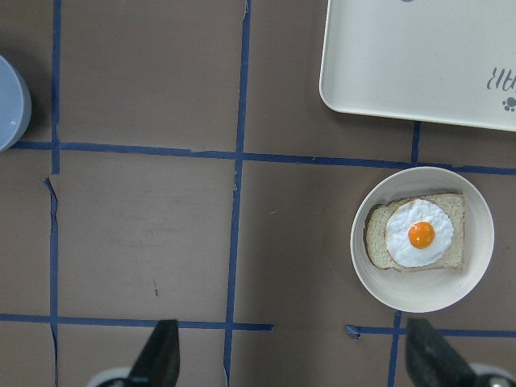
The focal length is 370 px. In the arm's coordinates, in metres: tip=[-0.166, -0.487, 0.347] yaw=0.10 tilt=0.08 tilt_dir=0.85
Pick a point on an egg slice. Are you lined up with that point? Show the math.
Egg slice: at (420, 229)
Spot straight below the gripper: (255, 222)
Gap right in the image ≈ 0.216 m
Gap up in the image ≈ -0.011 m
Image right, in the arm's axes = (cos(yaw), sin(yaw)) = (cos(0.10), sin(0.10)) = (0.995, 0.100)
Image up, in the arm's axes = (-sin(yaw), cos(yaw)) = (-0.100, 0.995)
Move = gap right × image right + gap up × image up = 0.216 × (0.995, 0.100) + (-0.011) × (-0.100, 0.995) = (0.216, 0.011) m
Target = tip + move = (-0.166, -0.487) + (0.216, 0.011) = (0.050, -0.476) m
Length of the move = √(0.216² + 0.011²) = 0.216 m
Lined up (within 0.02 m)? 0.216 ≥ 0.02, so no
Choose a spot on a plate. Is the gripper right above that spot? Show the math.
Plate: at (427, 290)
Spot straight below the gripper: (255, 222)
Gap right in the image ≈ 0.240 m
Gap up in the image ≈ -0.102 m
Image right, in the arm's axes = (cos(yaw), sin(yaw)) = (cos(0.10), sin(0.10)) = (0.995, 0.100)
Image up, in the arm's axes = (-sin(yaw), cos(yaw)) = (-0.100, 0.995)
Move = gap right × image right + gap up × image up = 0.240 × (0.995, 0.100) + (-0.102) × (-0.100, 0.995) = (0.249, -0.077) m
Target = tip + move = (-0.166, -0.487) + (0.249, -0.077) = (0.083, -0.564) m
Length of the move = √(0.249² + (-0.077)²) = 0.261 m
Lined up (within 0.02 m)? 0.261 ≥ 0.02, so no
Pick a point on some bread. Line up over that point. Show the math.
Bread: at (450, 201)
Spot straight below the gripper: (255, 222)
Gap right in the image ≈ 0.263 m
Gap up in the image ≈ 0.024 m
Image right, in the arm's axes = (cos(yaw), sin(yaw)) = (cos(0.10), sin(0.10)) = (0.995, 0.100)
Image up, in the arm's axes = (-sin(yaw), cos(yaw)) = (-0.100, 0.995)
Move = gap right × image right + gap up × image up = 0.263 × (0.995, 0.100) + 0.024 × (-0.100, 0.995) = (0.259, 0.050) m
Target = tip + move = (-0.166, -0.487) + (0.259, 0.050) = (0.093, -0.437) m
Length of the move = √(0.259² + 0.050²) = 0.264 m
Lined up to begin with (within 0.02 m)? 0.264 ≥ 0.02, so no
